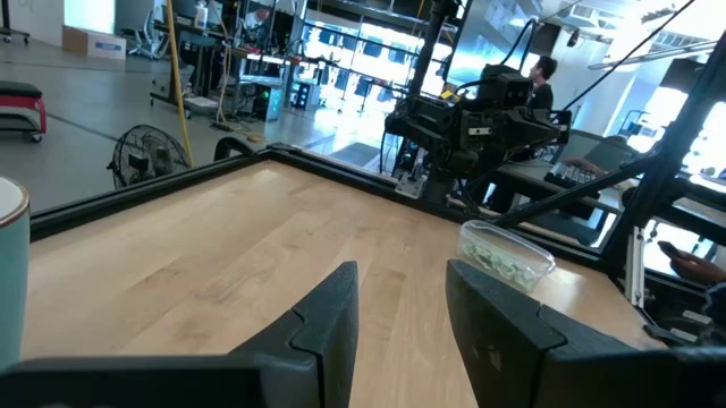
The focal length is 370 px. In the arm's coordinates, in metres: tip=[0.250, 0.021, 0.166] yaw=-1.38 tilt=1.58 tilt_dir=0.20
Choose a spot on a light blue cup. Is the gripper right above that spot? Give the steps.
Light blue cup: pixel (14, 194)
Going straight down, the gripper lands: below the image
Error right in the image ~ -0.200 m
Error up in the image ~ 0.098 m
Image right, in the arm's axes = (cos(yaw), sin(yaw)) = (cos(-1.38), sin(-1.38)) = (0.190, -0.982)
Image up, in the arm's axes = (-sin(yaw), cos(yaw)) = (0.982, 0.190)
Move = error right * image right + error up * image up = -0.200 * (0.190, -0.982) + 0.098 * (0.982, 0.190) = (0.058, 0.215) m
New position = tip + move = (0.250, 0.021) + (0.058, 0.215) = (0.308, 0.236) m
Length of the move = sqrt(0.058**2 + 0.215**2) = 0.223 m
Lined up (within 0.02 m)? 0.223 >= 0.02, so no
